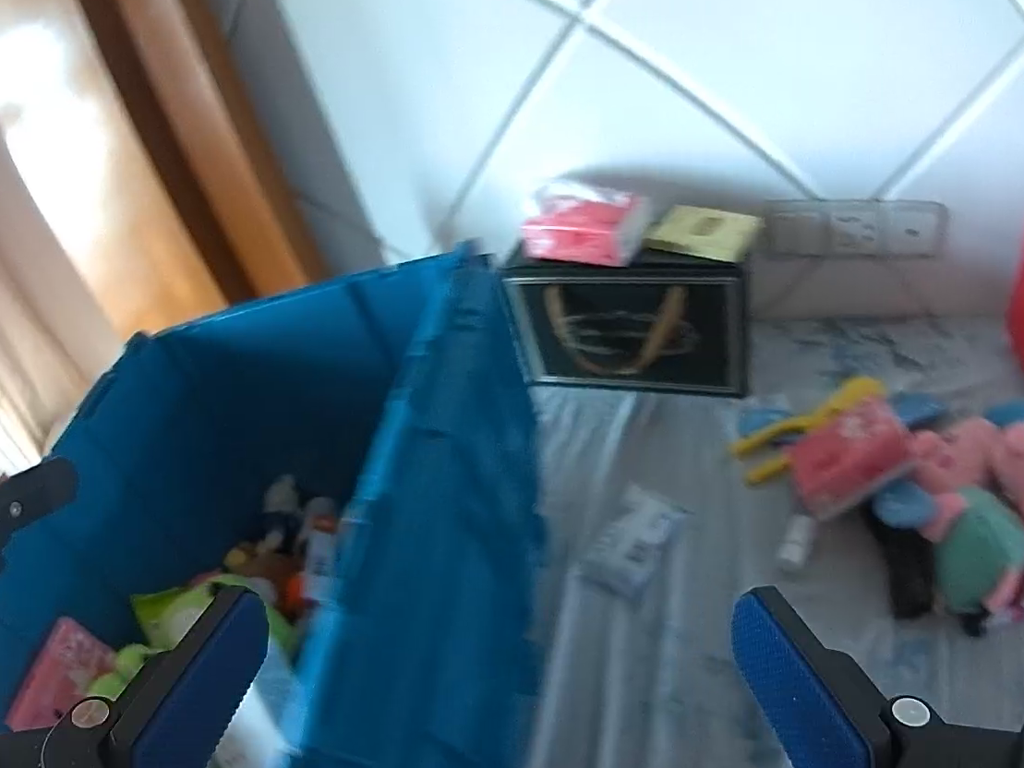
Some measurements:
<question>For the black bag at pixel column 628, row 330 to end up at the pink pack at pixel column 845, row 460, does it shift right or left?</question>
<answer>right</answer>
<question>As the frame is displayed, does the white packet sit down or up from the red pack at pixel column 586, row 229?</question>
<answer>down</answer>
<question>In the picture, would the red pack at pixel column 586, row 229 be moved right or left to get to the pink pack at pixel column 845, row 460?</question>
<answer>right</answer>
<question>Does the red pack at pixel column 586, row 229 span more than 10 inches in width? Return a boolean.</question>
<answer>false</answer>
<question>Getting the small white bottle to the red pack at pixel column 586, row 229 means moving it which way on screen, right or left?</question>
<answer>left</answer>
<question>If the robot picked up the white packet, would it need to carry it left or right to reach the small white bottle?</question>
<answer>right</answer>
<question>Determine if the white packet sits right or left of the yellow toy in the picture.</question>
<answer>left</answer>
